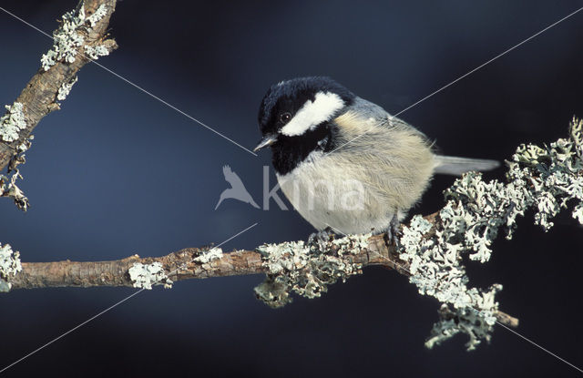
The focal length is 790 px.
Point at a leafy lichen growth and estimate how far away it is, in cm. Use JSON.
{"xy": [446, 280], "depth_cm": 28.8}
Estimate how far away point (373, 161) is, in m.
0.349
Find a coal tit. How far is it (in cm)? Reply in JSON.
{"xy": [347, 157], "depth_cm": 34.1}
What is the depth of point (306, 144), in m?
0.343
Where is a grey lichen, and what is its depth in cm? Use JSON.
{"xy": [307, 267], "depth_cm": 30.9}
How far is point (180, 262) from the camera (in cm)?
31.0
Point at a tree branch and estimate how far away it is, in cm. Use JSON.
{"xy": [203, 268], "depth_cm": 30.8}
